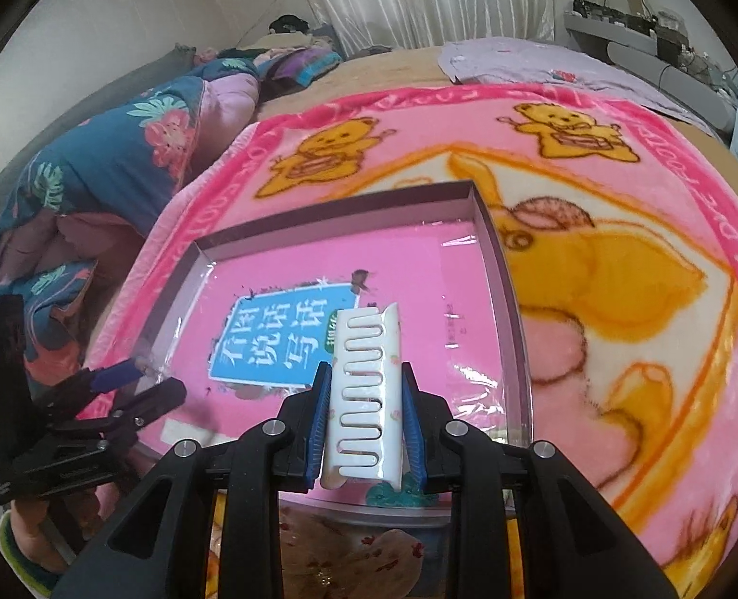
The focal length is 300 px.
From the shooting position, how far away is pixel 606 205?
8.12 inches

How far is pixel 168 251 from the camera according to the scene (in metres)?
0.38

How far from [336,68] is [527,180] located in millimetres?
1286

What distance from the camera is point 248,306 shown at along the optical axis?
0.811ft

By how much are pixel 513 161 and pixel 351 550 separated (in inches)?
14.62

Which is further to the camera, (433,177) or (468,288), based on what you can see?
(433,177)

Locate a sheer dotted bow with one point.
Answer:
(348, 560)

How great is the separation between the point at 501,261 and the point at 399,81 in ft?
2.40

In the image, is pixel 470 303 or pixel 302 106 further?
pixel 302 106

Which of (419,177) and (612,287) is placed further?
(419,177)

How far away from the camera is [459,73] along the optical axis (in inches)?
21.56

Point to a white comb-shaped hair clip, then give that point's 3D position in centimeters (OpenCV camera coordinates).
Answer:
[367,329], at (-0.1, 1.2, 11.7)

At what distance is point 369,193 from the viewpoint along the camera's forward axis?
23.8 centimetres

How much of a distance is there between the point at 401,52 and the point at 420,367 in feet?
4.83

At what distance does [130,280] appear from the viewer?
35.3cm

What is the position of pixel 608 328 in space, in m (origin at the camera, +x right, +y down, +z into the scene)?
(0.160, 0.020, 0.147)

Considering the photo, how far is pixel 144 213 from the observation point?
374 mm

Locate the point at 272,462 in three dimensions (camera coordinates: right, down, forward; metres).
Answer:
(-0.026, 0.044, 0.067)

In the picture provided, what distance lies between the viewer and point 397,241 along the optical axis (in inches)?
9.59
